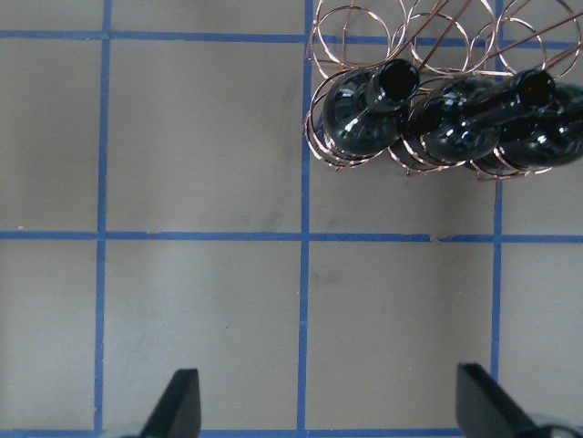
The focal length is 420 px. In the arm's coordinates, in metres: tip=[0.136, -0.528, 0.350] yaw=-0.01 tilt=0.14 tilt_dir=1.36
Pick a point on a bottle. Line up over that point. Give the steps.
Bottle: pixel (377, 100)
Going straight down, the gripper lands at: (297, 278)
Gap right in the picture ≈ 0.047 m
Gap up in the picture ≈ 0.138 m
Picture right, in the arm's axes = (cos(yaw), sin(yaw)) = (cos(-0.01), sin(-0.01)) = (1.000, -0.010)
Picture up, in the arm's axes = (-sin(yaw), cos(yaw)) = (0.010, 1.000)
Move = gap right · picture right + gap up · picture up = 0.047 · (1.000, -0.010) + 0.138 · (0.010, 1.000) = (0.048, 0.138) m
Goal = tip + move = (0.136, -0.528) + (0.048, 0.138) = (0.184, -0.390) m
Distance to move = √(0.048² + 0.138²) = 0.146 m
Lined up before the move (within 0.02 m)? 0.146 ≥ 0.02, so no
